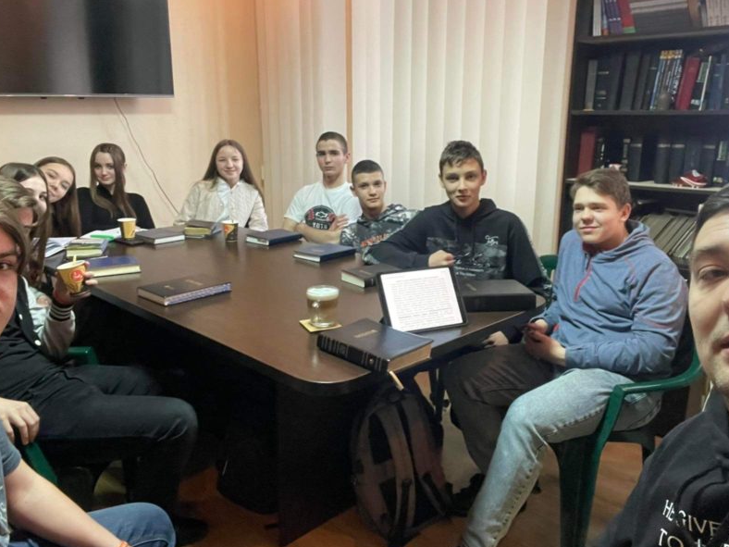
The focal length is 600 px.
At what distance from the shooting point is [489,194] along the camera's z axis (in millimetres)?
3364

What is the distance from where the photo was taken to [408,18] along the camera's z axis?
352 cm

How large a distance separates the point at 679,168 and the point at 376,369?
2058 mm

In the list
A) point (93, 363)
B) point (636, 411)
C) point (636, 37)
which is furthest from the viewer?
point (636, 37)

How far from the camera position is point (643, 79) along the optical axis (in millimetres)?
2719

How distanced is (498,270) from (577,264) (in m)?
0.35

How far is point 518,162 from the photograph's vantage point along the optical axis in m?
3.21

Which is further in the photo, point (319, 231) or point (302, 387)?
point (319, 231)

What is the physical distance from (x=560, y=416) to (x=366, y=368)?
0.59m

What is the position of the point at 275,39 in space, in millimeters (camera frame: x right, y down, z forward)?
(-661, -1733, 4404)

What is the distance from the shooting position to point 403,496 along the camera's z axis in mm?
1876

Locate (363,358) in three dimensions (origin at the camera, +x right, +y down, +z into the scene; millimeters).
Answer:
(-3, 197, 1402)

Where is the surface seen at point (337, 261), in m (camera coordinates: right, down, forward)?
(-0.11, -0.05, 2.47)

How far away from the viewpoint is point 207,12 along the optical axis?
171 inches

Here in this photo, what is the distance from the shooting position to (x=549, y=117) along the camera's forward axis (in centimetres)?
306

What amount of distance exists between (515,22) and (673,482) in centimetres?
276

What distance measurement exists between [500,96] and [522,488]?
7.25 ft

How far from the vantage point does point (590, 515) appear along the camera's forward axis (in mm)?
1886

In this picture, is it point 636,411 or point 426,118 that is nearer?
point 636,411

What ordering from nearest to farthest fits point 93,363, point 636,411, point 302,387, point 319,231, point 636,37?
point 302,387 → point 636,411 → point 93,363 → point 636,37 → point 319,231

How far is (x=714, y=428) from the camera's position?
2.81 feet

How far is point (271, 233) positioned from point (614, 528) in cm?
221

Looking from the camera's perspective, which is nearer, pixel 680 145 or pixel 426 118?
pixel 680 145
